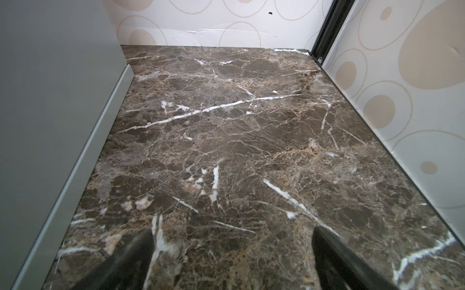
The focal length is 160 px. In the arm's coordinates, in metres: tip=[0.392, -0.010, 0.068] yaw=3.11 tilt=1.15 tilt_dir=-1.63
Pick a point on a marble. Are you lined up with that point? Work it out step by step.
Marble: at (241, 156)
Going straight down, the gripper lands at: (225, 252)
Error right in the image ≈ 0.016 m
Error up in the image ≈ 0.093 m
Image right, in the arm's axes = (cos(yaw), sin(yaw)) = (cos(3.11), sin(3.11)) = (-1.000, 0.032)
Image up, in the arm's axes = (-sin(yaw), cos(yaw)) = (-0.032, -1.000)
Move = error right × image right + error up × image up = 0.016 × (-1.000, 0.032) + 0.093 × (-0.032, -1.000) = (-0.019, -0.092) m
New position = tip + move = (0.392, -0.010) + (-0.019, -0.092) = (0.373, -0.102) m
Distance to move = √((-0.019)² + (-0.092)²) = 0.094 m
Lined up (within 0.02 m)? 0.094 ≥ 0.02, so no
